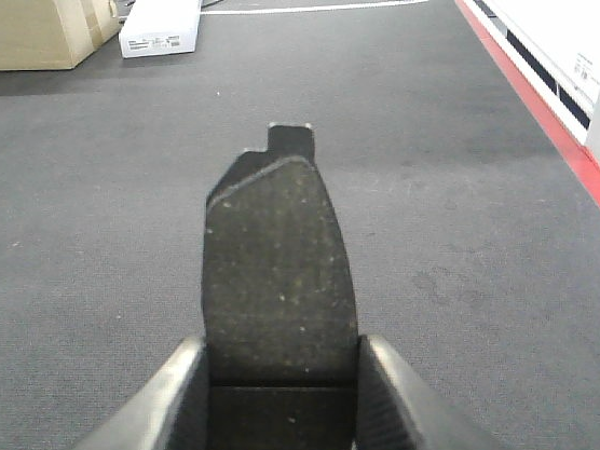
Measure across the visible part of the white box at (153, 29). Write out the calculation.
Physical span ≈ 14.4 cm
Edges: (122, 29), (198, 29)
Span in the image = 198 - 122 = 76 px
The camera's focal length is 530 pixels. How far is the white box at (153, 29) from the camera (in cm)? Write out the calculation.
Depth = focal length · physical span / span in the image = 530 · 14.4 / 76 = 100.4 cm
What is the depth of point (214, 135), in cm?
74.5
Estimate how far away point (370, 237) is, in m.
0.534
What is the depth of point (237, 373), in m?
0.120
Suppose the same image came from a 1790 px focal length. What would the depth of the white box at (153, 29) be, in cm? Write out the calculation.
Depth = focal length · physical span / span in the image = 1790 · 14.4 / 76 = 339.2 cm
